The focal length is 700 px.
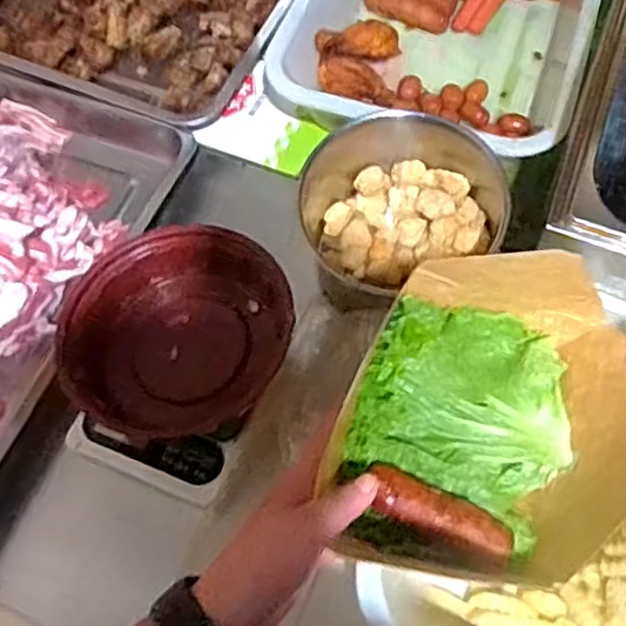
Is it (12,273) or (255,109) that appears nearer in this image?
(12,273)

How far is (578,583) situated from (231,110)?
21.86 inches

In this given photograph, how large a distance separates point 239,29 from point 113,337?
371 millimetres

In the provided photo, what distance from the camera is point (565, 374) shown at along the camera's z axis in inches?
19.17

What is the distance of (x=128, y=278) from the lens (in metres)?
0.602

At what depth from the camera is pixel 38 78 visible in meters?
0.769

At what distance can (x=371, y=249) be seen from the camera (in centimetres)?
64.9

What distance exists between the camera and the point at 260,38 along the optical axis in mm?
724

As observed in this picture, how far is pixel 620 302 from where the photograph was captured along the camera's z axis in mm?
542

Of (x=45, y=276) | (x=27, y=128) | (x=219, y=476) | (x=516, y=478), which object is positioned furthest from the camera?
(x=27, y=128)

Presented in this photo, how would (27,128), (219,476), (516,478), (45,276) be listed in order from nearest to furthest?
(516,478)
(219,476)
(45,276)
(27,128)

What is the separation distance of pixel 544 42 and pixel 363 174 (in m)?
0.298

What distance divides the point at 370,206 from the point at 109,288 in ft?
0.812

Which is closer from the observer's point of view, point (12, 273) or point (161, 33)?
point (12, 273)

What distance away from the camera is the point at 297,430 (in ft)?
1.991

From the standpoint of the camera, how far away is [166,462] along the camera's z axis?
59.6 centimetres

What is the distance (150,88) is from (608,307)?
20.59 inches

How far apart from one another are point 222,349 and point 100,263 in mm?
121

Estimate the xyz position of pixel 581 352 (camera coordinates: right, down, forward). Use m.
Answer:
(0.192, 0.029, 0.482)

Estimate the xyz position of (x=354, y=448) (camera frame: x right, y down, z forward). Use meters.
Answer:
(0.028, 0.085, 0.458)

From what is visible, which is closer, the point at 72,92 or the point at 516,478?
the point at 516,478

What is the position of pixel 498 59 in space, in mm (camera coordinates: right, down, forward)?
(212, -291, 755)

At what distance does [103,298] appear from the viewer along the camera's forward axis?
59.7 cm
